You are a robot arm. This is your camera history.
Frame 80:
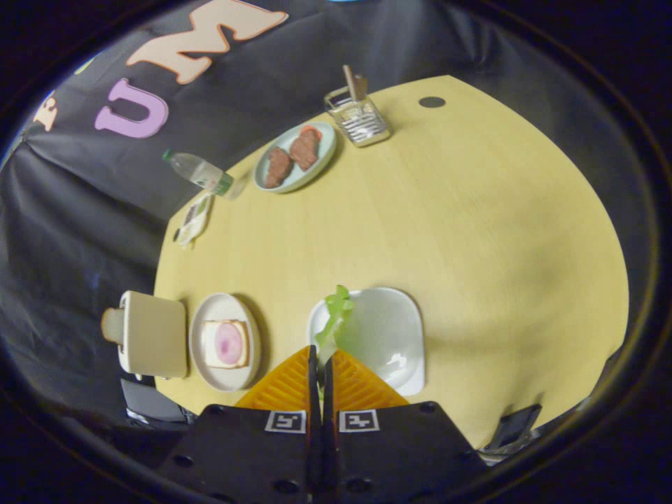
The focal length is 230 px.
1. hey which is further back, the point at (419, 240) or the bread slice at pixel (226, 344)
bread slice at pixel (226, 344)
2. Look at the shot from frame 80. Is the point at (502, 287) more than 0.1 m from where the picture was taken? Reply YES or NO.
YES
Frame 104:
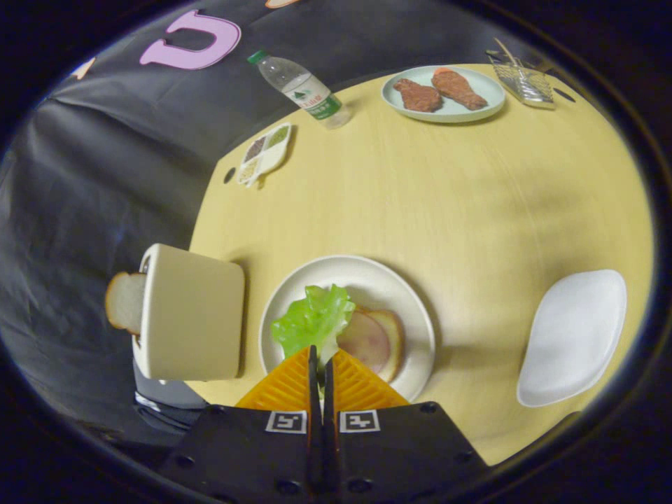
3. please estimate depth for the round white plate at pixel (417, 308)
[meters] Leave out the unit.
0.187
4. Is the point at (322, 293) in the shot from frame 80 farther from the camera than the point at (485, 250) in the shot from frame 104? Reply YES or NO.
YES
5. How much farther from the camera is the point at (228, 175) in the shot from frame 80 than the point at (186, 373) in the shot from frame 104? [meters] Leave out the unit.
0.268
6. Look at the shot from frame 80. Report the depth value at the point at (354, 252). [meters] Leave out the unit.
0.315
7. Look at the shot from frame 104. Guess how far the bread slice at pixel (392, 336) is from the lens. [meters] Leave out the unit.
0.192
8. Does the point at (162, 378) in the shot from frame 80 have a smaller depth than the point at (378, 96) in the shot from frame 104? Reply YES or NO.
NO
